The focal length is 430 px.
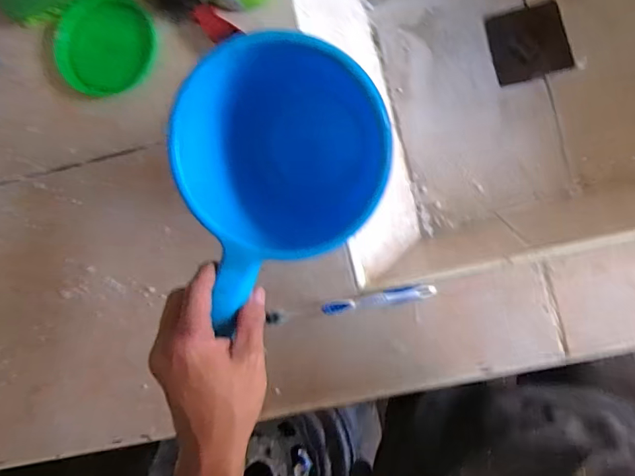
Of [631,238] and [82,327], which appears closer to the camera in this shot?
[631,238]

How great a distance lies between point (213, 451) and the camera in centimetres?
29.4

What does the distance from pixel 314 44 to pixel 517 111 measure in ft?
1.293

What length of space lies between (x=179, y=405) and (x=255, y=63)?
22.9 cm

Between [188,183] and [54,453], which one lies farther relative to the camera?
[54,453]

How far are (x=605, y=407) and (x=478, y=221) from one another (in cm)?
26.5

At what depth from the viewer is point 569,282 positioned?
1.260ft

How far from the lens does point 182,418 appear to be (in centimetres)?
30.5

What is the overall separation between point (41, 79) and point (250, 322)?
445 millimetres

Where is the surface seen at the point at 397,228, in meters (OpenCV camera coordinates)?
(0.103, -0.013, 0.537)

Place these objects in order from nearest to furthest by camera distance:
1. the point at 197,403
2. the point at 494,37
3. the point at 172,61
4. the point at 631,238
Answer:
the point at 197,403
the point at 631,238
the point at 172,61
the point at 494,37

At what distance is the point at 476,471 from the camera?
361mm

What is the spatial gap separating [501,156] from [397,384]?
0.336 metres

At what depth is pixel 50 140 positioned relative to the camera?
53.9cm

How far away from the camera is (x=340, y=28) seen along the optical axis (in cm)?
55.6

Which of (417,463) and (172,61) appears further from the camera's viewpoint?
(172,61)

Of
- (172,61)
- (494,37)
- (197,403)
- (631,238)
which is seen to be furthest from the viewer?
(494,37)

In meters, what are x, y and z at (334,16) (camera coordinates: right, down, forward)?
(0.024, -0.290, 0.546)

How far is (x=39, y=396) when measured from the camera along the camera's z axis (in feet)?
1.834

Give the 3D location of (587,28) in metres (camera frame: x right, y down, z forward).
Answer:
(0.381, -0.296, 0.541)

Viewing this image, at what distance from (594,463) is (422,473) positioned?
0.141m

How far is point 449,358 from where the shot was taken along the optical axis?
41.2 cm

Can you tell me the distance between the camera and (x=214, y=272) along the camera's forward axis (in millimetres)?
331
